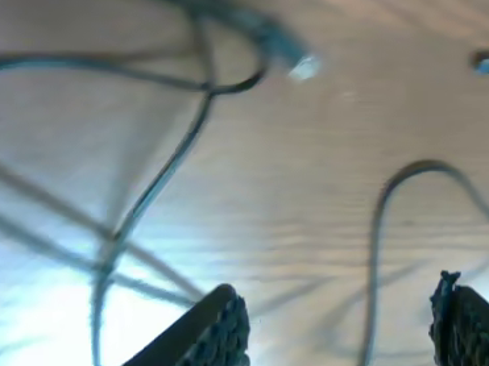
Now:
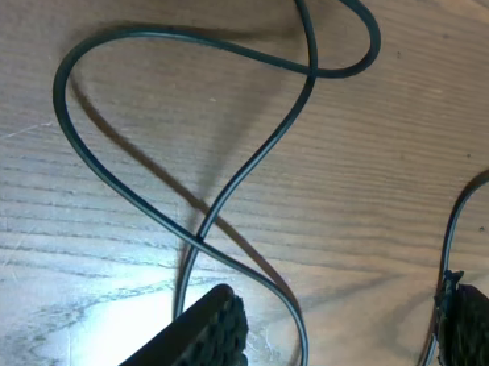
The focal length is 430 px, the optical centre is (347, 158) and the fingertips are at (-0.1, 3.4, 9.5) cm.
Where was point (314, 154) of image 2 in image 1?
[228, 169]
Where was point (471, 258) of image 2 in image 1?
[402, 253]
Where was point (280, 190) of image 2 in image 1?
[195, 209]
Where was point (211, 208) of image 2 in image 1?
[122, 236]
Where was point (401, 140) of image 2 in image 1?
[316, 145]
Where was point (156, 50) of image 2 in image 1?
[41, 81]
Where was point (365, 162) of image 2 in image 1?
[282, 171]
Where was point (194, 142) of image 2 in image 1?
[95, 171]
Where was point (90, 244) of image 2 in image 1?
out of view
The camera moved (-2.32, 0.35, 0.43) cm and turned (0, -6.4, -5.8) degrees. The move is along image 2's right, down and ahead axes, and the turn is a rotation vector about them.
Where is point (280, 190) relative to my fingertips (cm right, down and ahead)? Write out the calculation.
Same point in image 1: (195, 209)
Lens distortion: small
Corrected for the turn = (195, 209) rotated by (0, 6.4, 5.8) degrees = (243, 195)
Parallax in x = 243 − 280 = -37 px
Pixels from centre = 243 − 347 = -104 px
Depth = (focal length × move right − pixels from centre × move ahead) / parallax = (430 × (-2.32) − (-104) × 0.43) / (-37) = (-997.6 − (-44.72)) / (-37) = -952.88 / (-37) = 25.8 cm
Right of the camera = (x − centre x) × depth / focal length = (280 − 347) × 25.8 / 430 = -4.0 cm
Down from the camera = (y − centre y) × depth / focal length = (190 − 158) × 25.8 / 430 = 1.9 cm
Offset = (right, down, depth) − fingertips = (-4.0, 1.9, 25.8) − (-0.1, 3.4, 9.5) = (-3.9, -1.5, 16.3) cm
Would the fingertips close on that exact spot? no
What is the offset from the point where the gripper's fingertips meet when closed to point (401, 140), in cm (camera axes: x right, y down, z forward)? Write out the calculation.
Same point in image 1: (316, 145)
Lens distortion: small
Corrected for the turn = (316, 145) rotated by (0, 6.4, 5.8) degrees = (365, 144)
Parallax in x = 365 − 401 = -36 px
Pixels from centre = 365 − 347 = 18 px
Depth = (focal length × move right − pixels from centre × move ahead) / parallax = (430 × (-2.32) − 18 × 0.43) / (-36) = (-997.6 − 7.74) / (-36) = -1005.34 / (-36) = 27.9 cm
Right of the camera = (x − centre x) × depth / focal length = (401 − 347) × 27.9 / 430 = 3.5 cm
Down from the camera = (y − centre y) × depth / focal length = (140 − 158) × 27.9 / 430 = -1.2 cm
Offset = (right, down, depth) − fingertips = (3.5, -1.2, 27.9) − (-0.1, 3.4, 9.5) = (3.6, -4.6, 18.4) cm
Would the fingertips close on that exact spot? no
